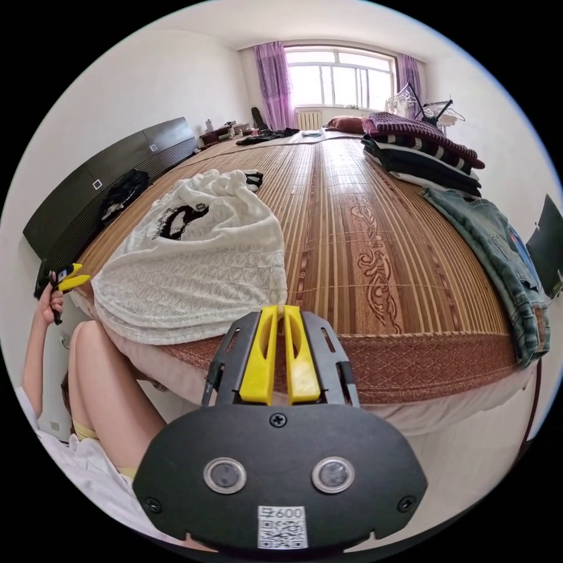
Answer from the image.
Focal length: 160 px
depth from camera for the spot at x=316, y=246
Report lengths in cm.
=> 29.0 centimetres.
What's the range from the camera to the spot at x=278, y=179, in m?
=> 0.499 metres.
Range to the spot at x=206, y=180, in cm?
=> 44.5 centimetres.
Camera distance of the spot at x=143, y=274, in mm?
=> 326 millimetres.
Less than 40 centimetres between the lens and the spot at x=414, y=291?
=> Yes.
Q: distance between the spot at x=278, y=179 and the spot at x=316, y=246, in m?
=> 0.374 metres.
